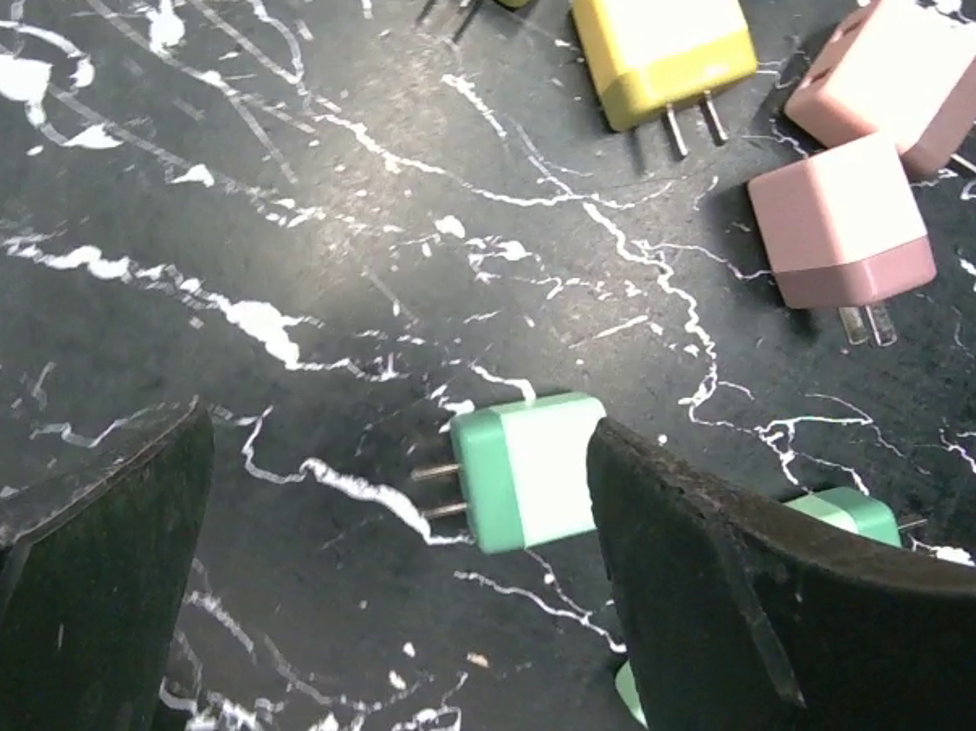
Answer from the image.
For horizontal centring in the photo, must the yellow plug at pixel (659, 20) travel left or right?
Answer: left
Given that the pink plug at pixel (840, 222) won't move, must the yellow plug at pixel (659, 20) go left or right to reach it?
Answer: right
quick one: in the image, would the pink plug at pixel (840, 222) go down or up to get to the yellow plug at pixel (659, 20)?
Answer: up
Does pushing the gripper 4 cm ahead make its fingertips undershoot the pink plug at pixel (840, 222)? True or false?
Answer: True
